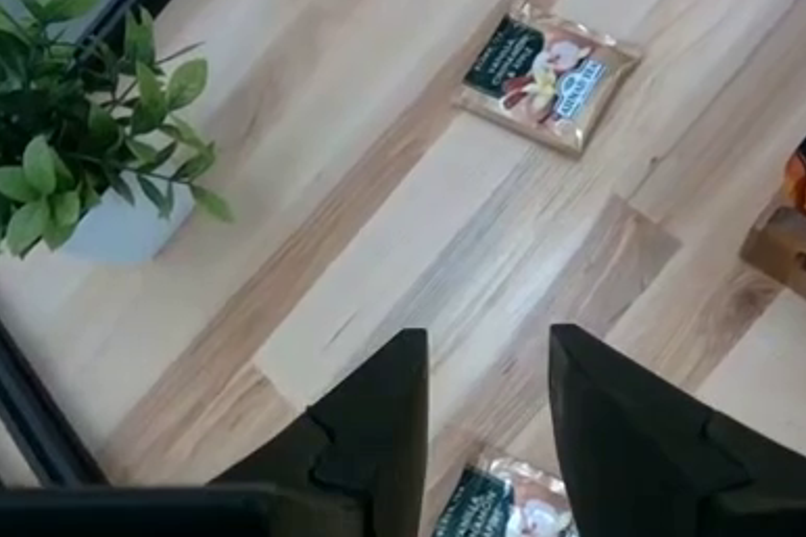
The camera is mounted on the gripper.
- The gripper tips — how far from the packet seen at (x=548, y=69), in cm? Answer in a sentence.
- The gap between the jaw tips and the packet seen at (x=548, y=69) is about 26.0 cm.
